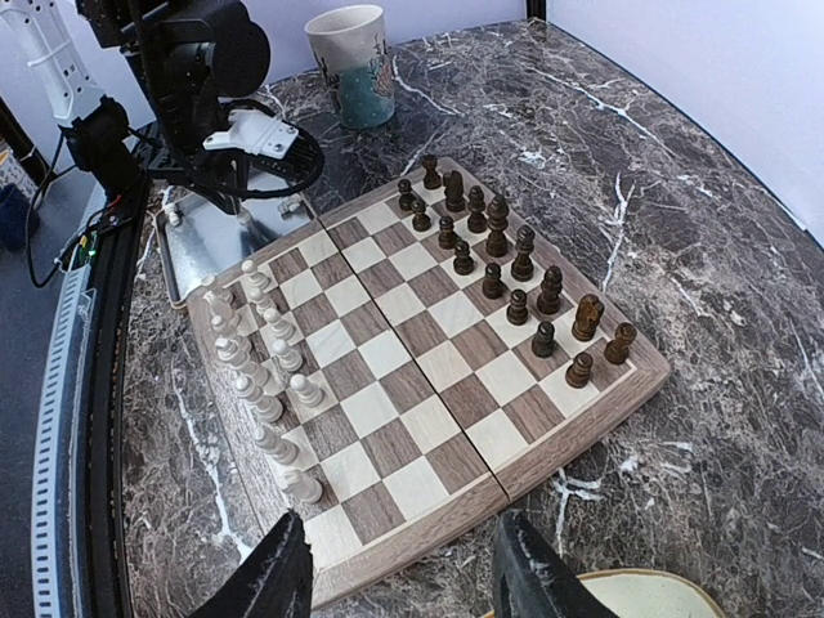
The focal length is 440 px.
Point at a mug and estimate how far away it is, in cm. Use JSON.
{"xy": [348, 37], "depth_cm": 40.8}
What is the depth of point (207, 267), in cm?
42.1
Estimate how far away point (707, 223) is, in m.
0.354
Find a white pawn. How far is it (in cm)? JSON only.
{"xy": [310, 395], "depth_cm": 28.8}
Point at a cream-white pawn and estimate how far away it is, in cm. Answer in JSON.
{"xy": [285, 451], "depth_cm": 26.5}
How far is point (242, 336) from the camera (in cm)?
32.7
